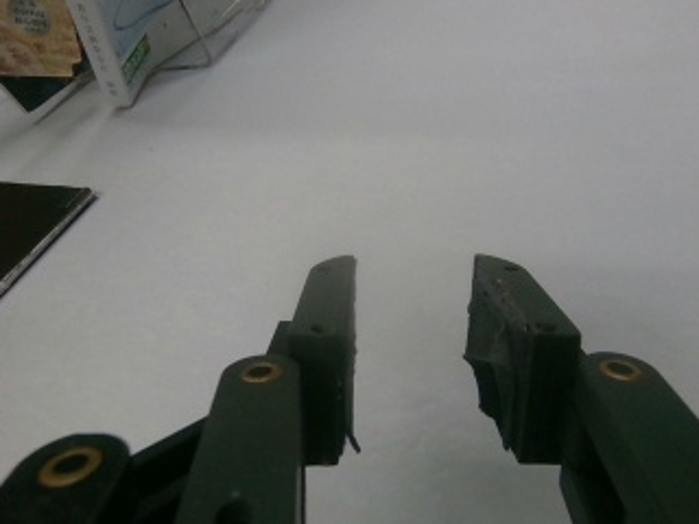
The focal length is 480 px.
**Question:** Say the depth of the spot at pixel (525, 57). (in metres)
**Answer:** 0.240 m

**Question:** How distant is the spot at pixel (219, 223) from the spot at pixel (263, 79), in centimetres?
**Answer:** 13.3 cm

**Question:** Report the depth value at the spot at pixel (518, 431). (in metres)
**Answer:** 0.077 m

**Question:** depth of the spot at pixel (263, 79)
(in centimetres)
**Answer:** 30.7 cm

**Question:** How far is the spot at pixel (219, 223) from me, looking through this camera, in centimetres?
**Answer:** 22.0 cm

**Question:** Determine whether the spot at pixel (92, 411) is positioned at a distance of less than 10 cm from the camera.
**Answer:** no

